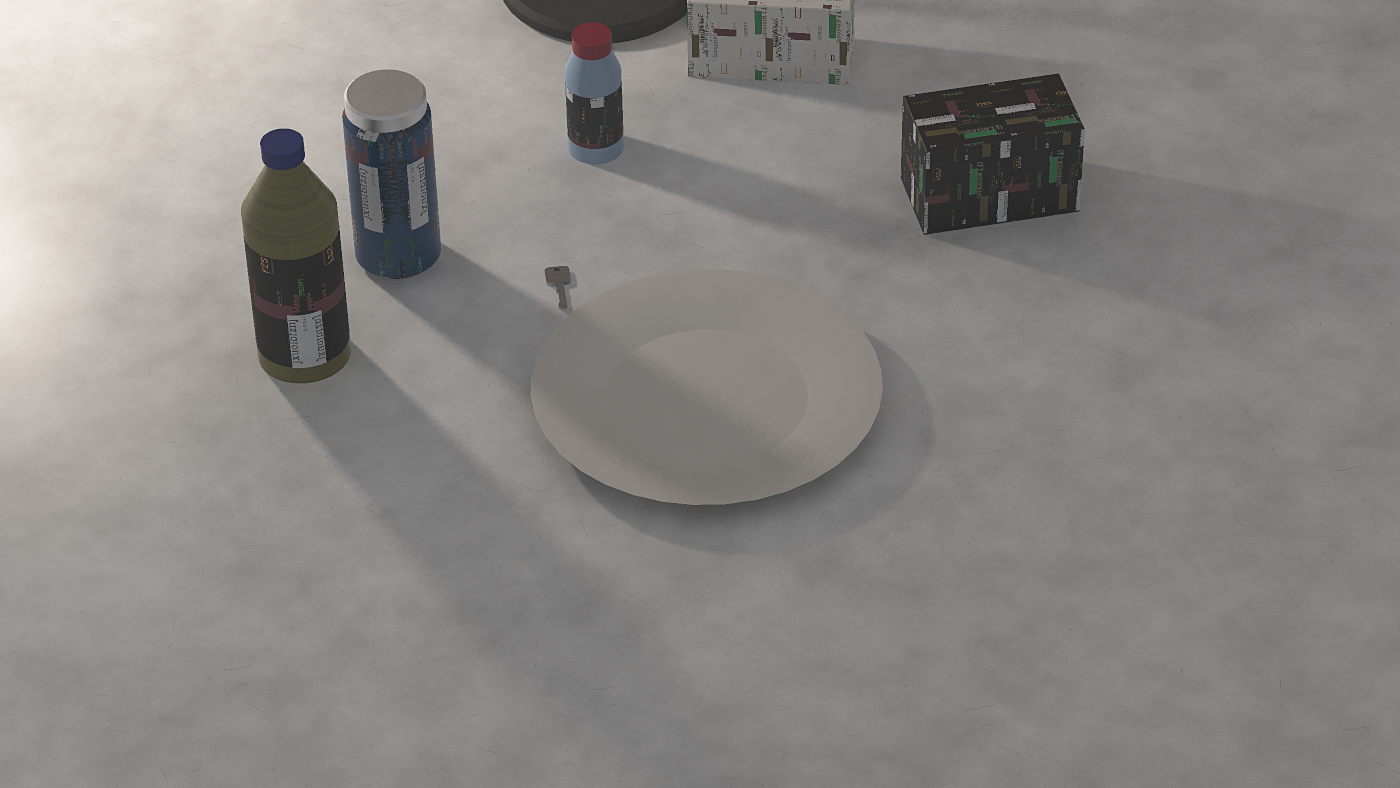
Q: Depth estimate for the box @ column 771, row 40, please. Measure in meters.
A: 3.05
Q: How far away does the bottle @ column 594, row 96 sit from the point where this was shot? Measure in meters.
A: 2.96
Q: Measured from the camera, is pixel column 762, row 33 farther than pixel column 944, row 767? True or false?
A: true
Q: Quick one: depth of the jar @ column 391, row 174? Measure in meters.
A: 2.83
